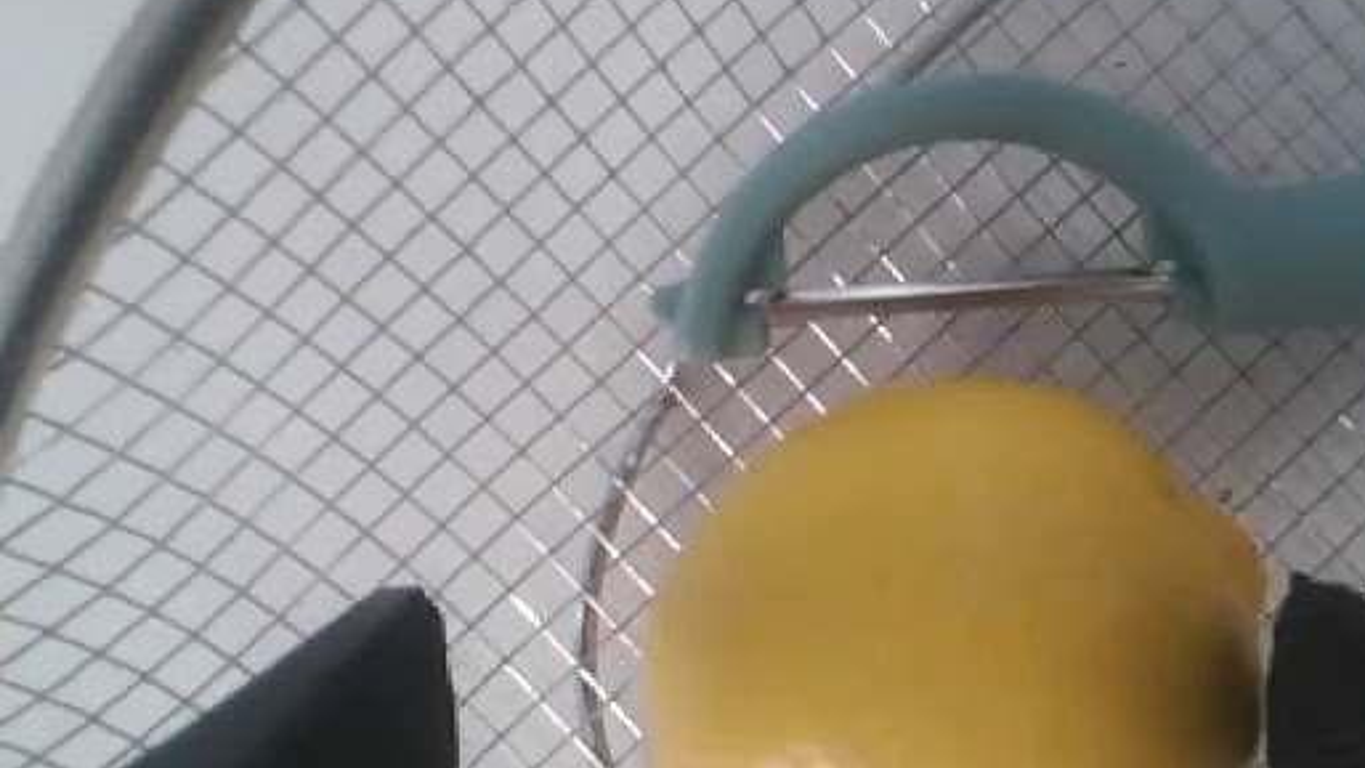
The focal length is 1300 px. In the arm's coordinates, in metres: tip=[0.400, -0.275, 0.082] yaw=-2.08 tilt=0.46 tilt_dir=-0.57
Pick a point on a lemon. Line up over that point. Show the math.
Lemon: pixel (944, 668)
Spot straight below the gripper: (863, 677)
Error right in the picture ~ 0.007 m
Error up in the picture ~ 0.003 m
Picture right, in the arm's axes = (cos(yaw), sin(yaw)) = (cos(-2.08), sin(-2.08)) = (-0.487, -0.873)
Picture up, in the arm's axes = (-sin(yaw), cos(yaw)) = (0.873, -0.487)
Move = error right * picture right + error up * picture up = 0.007 * (-0.487, -0.873) + 0.003 * (0.873, -0.487) = (-0.001, -0.008) m
Goal = tip + move = (0.400, -0.275) + (-0.001, -0.008) = (0.399, -0.283) m
Length of the move = sqrt((-0.001)**2 + (-0.008)**2) = 0.008 m
Lined up before moving (within 0.02 m)? 0.008 < 0.02, so yes
